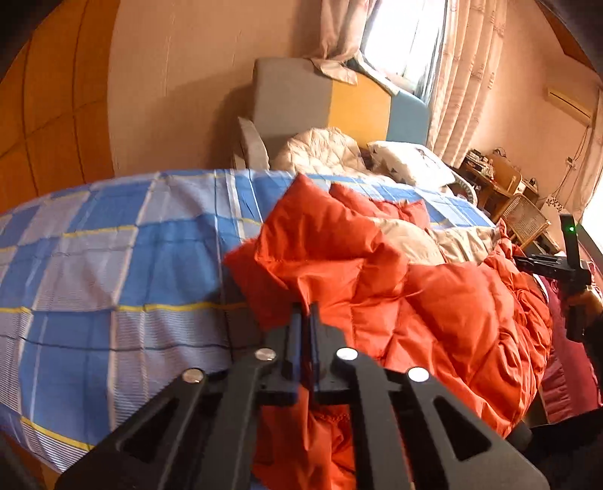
If I'm looking through this camera, how far away is point [477, 116]?
1232 mm
If I'm looking through this camera, how far away is point [238, 93]?
1077 mm
If I'm looking through this camera, how far away is point [180, 68]?
863 mm
